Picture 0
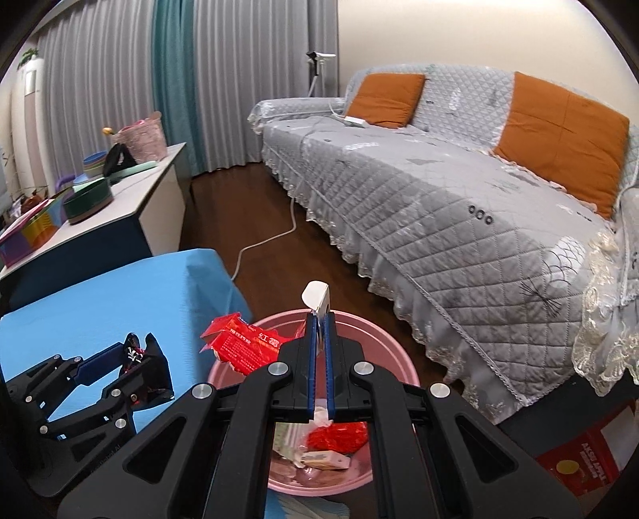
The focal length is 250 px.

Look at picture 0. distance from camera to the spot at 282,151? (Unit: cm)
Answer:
around 116.2 centimeters
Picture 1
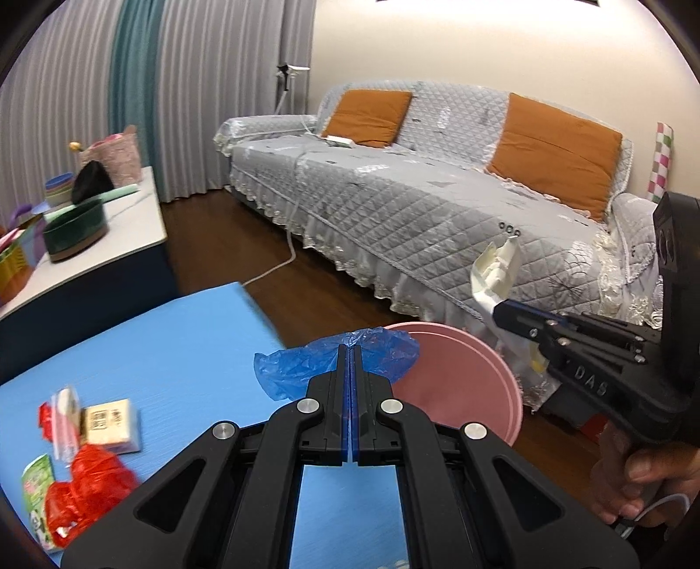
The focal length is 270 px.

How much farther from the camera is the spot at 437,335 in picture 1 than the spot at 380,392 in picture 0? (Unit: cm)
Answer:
33.7 centimeters
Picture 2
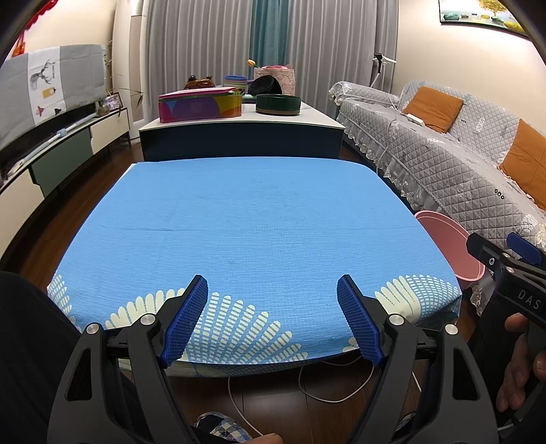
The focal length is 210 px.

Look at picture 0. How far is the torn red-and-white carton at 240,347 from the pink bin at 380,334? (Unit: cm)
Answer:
around 21.7 centimeters
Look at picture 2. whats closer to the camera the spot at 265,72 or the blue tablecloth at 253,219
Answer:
the blue tablecloth at 253,219
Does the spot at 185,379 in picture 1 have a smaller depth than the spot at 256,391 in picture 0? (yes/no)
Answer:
no
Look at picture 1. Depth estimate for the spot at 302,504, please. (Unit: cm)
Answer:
around 16.1 centimeters
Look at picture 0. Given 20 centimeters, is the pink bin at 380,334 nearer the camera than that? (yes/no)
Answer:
no
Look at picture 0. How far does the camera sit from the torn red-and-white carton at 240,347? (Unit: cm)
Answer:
around 14.0 centimeters
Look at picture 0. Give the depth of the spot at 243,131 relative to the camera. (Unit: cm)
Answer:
around 189.5 centimeters
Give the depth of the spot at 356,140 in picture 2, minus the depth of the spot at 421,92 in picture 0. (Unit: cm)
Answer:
40.1 centimeters
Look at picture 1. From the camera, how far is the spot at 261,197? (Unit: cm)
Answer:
around 122.6 centimeters
